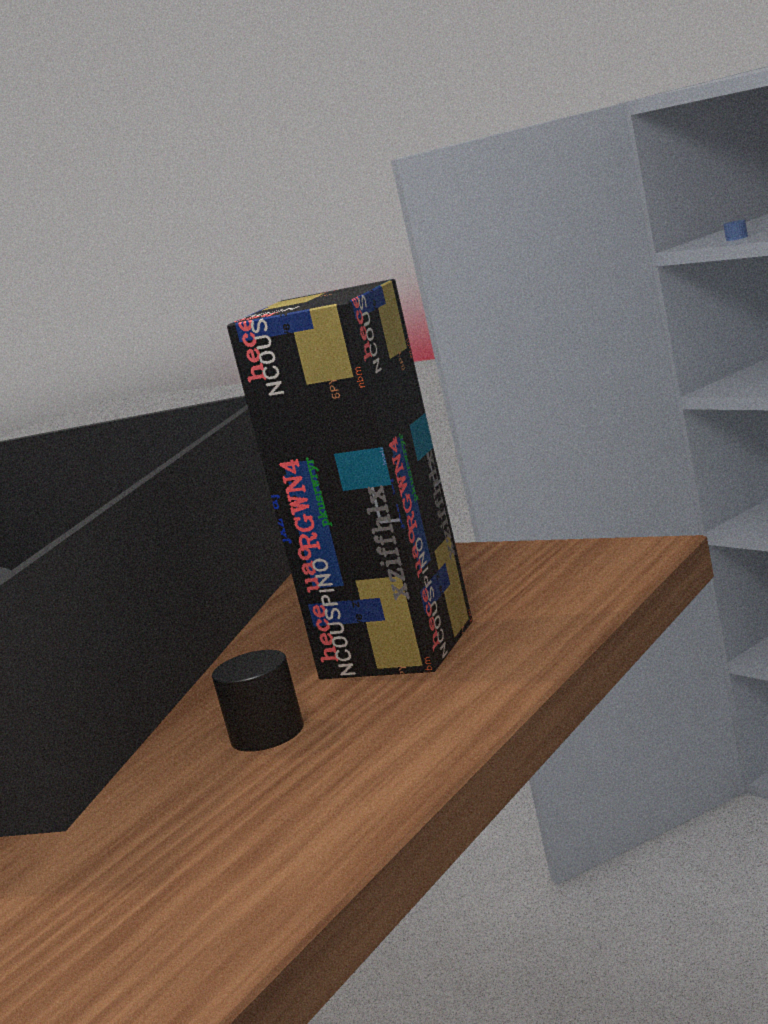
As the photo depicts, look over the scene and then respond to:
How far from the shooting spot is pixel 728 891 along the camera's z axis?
1.600 metres

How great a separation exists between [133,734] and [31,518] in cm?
38.3

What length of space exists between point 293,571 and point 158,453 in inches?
12.16

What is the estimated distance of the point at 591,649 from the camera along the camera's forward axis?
0.700 meters

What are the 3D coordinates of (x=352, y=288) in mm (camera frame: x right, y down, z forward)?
(-17, -119, 724)

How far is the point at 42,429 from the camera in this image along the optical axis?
6464 mm

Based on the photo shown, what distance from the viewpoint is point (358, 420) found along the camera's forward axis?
68.4cm

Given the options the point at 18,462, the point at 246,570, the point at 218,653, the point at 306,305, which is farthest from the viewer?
the point at 18,462

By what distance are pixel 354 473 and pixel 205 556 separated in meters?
0.164

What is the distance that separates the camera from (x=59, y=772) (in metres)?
0.637

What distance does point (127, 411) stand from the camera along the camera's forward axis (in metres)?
6.390

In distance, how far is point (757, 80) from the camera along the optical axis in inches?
56.23

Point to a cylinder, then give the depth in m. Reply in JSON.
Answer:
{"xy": [258, 700], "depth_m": 0.665}

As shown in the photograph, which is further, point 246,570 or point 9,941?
point 246,570

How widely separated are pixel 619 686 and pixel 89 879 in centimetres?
118.4

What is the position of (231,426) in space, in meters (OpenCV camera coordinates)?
(-0.100, -0.056, 0.888)

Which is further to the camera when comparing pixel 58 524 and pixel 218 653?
pixel 58 524

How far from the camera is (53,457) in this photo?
1025mm
